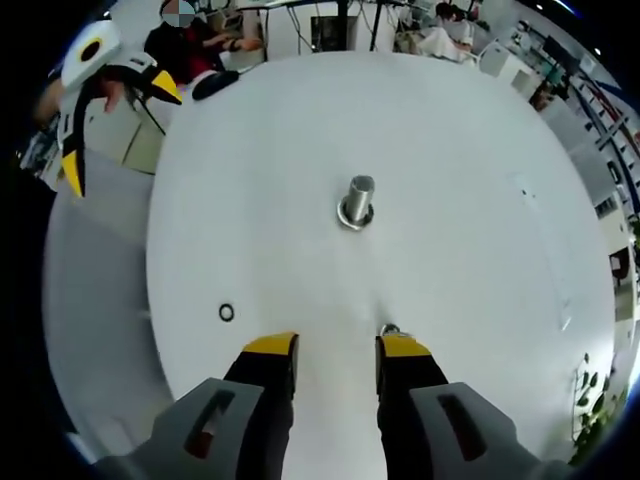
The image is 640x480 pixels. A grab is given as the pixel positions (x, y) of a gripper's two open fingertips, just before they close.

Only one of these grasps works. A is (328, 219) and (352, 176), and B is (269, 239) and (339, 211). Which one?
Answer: A

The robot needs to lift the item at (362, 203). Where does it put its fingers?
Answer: [[335, 197], [379, 209]]

